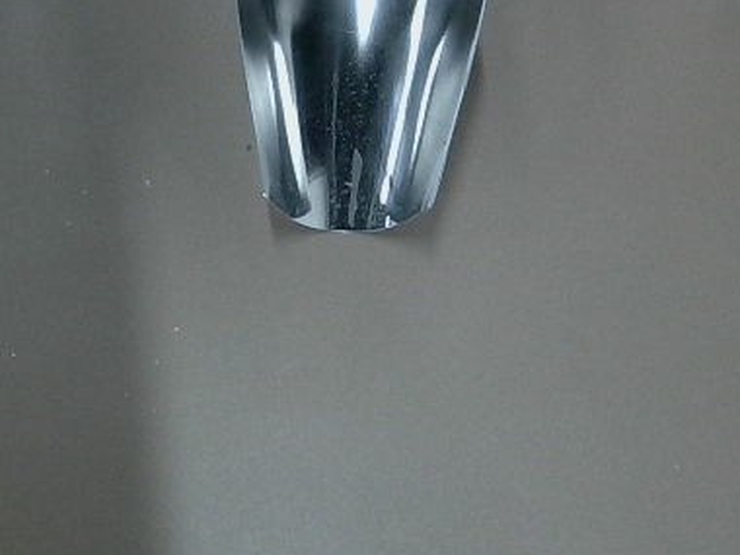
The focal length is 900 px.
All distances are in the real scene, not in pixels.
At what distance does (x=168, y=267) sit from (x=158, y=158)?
4.6 cm

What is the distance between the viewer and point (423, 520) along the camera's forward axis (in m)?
0.39

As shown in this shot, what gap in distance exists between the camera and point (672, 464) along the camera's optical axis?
0.40m

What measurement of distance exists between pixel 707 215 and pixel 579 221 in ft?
0.17

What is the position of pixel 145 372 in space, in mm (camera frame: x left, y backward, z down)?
(95, -377, 40)

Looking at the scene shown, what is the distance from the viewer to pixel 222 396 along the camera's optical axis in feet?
1.25

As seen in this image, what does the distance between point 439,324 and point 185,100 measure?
5.61 inches

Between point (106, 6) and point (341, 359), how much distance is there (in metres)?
0.18

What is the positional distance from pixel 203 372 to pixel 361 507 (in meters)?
0.09

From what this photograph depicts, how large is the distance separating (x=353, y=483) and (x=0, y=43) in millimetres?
239

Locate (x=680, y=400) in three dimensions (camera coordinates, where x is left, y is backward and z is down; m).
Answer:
(-0.128, -0.394, 0.050)

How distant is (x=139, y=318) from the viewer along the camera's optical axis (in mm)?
376

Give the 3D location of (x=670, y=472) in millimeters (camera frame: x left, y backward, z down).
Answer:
(-124, -396, 80)

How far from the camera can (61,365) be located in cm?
37.4

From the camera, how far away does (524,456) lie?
0.39 meters

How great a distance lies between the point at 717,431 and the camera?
396 millimetres

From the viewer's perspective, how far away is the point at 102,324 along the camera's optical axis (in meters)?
0.38

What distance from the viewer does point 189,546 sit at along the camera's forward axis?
383mm
